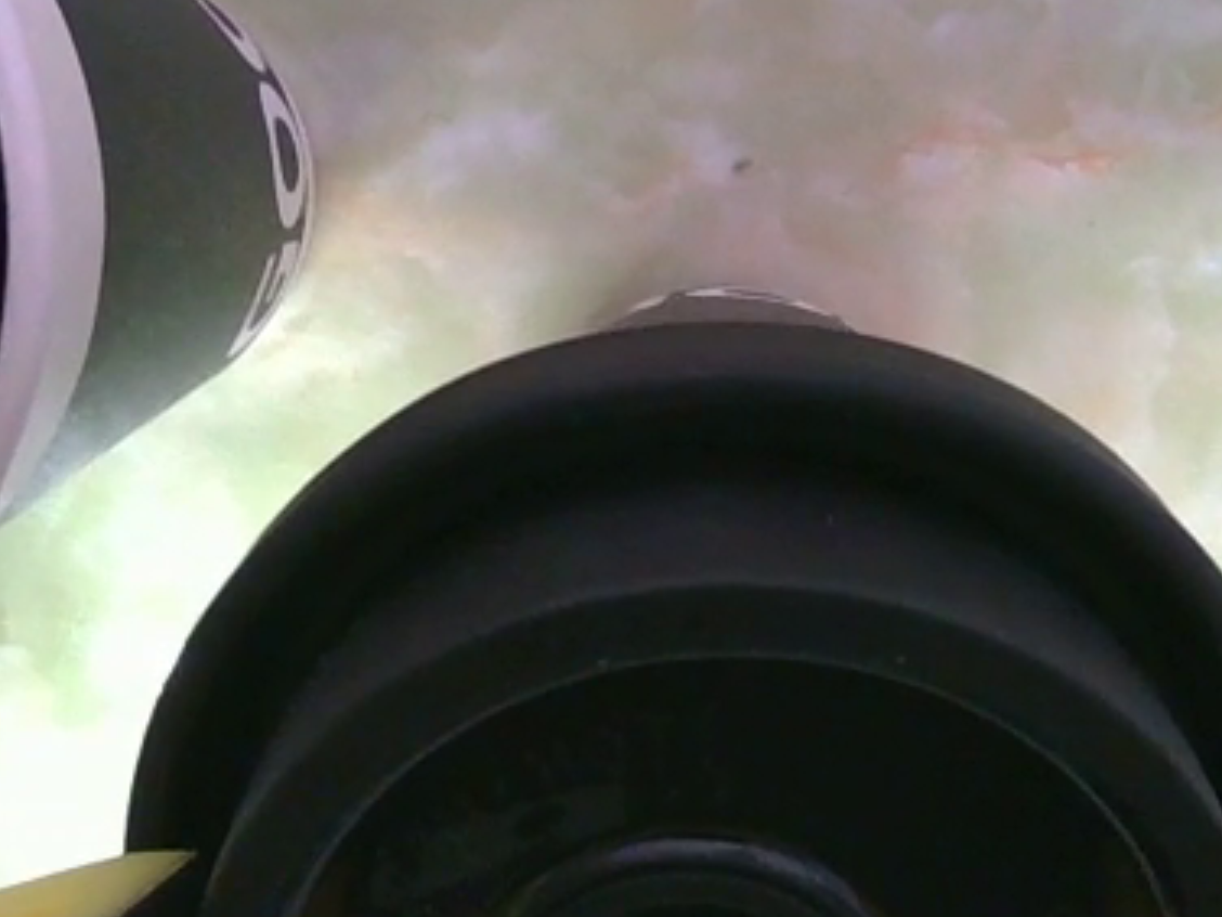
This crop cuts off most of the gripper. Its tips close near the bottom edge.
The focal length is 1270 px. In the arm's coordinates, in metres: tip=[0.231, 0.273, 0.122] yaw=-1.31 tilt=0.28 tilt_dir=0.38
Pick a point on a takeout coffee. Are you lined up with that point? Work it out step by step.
Takeout coffee: at (739, 853)
Spot straight below the gripper: (734, 898)
Gap right in the picture ≈ 0.001 m
Gap up in the picture ≈ 0.008 m
Picture right, in the arm's axes = (cos(yaw), sin(yaw)) = (cos(-1.31), sin(-1.31)) = (0.258, -0.966)
Picture up, in the arm's axes = (-sin(yaw), cos(yaw)) = (0.966, 0.258)
Move = gap right * picture right + gap up * picture up = 0.001 * (0.258, -0.966) + 0.008 * (0.966, 0.258) = (0.008, 0.001) m
Target = tip + move = (0.231, 0.273) + (0.008, 0.001) = (0.239, 0.274) m
Length of the move = sqrt(0.008^2 + 0.001^2) = 0.008 m
Lined up (within 0.02 m)? 0.008 < 0.02, so yes
